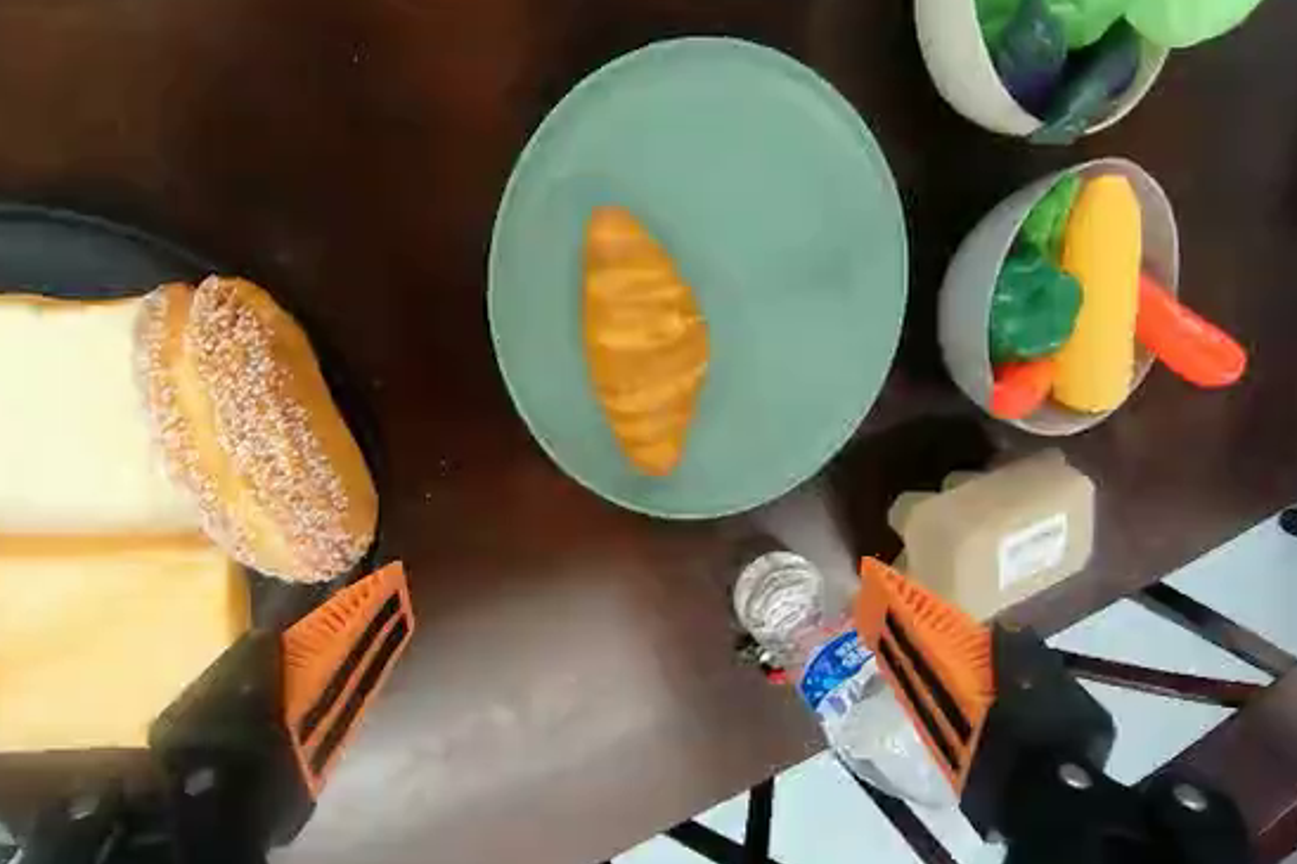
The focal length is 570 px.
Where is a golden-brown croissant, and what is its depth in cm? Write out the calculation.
Location: (644, 344)
Edges: (644, 228), (644, 472)
Size in pixels = 472 - 228 = 244 px
Actual size ~ 12.7 cm
Depth = focal length * actual size / size in pixels = 570 * 12.7 / 244 = 29.7 cm
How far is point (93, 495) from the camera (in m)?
0.240
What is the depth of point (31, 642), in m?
0.236
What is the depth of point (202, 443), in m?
0.212
